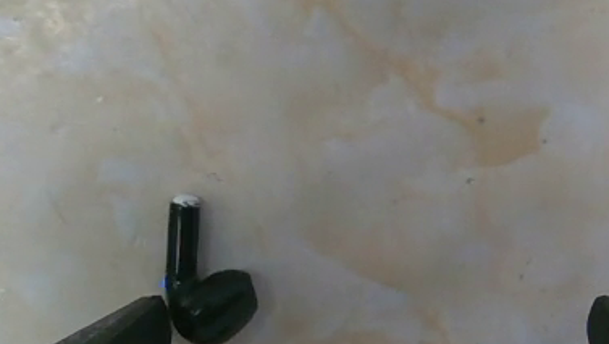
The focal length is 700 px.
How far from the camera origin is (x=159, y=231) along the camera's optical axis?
153 mm

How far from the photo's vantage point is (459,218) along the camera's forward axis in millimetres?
159

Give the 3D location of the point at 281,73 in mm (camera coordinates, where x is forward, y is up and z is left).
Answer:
(150, 20, 4)

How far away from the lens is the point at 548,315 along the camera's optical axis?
0.542ft

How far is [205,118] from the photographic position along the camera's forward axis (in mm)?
150

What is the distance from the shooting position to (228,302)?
0.504 feet

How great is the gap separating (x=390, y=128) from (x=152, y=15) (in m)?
0.054

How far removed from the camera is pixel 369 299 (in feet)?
0.526

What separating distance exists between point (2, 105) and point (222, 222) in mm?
48

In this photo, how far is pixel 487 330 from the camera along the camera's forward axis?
0.164 m

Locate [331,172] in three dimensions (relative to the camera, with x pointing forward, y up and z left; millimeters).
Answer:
(154, 0, -6)

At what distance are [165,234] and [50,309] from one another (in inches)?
1.13

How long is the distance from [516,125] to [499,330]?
0.050 meters

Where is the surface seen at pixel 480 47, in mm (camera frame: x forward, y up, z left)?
(152, 27, -39)

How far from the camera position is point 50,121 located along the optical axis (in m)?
0.148

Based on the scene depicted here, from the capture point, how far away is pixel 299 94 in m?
0.151

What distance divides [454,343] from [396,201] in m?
0.039

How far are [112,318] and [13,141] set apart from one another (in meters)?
0.044
